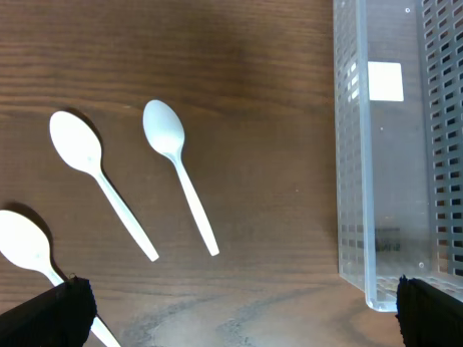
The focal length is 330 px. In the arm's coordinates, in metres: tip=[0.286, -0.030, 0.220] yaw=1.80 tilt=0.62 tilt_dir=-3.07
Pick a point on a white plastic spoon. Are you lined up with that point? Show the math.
White plastic spoon: at (20, 237)
Spot straight below the gripper: (214, 250)
Gap right in the picture ≈ -0.177 m
Gap up in the picture ≈ 0.011 m
Picture right, in the arm's axes = (cos(yaw), sin(yaw)) = (cos(1.80), sin(1.80)) = (-0.227, 0.974)
Picture up, in the arm's axes = (-sin(yaw), cos(yaw)) = (-0.974, -0.227)
Move = gap right × picture right + gap up × picture up = -0.177 × (-0.227, 0.974) + 0.011 × (-0.974, -0.227) = (0.029, -0.175) m
Target = tip + move = (0.286, -0.030) + (0.029, -0.175) = (0.315, -0.205) m
Length of the move = √(0.029² + (-0.175)²) = 0.177 m
Lined up (within 0.02 m)? 0.177 ≥ 0.02, so no
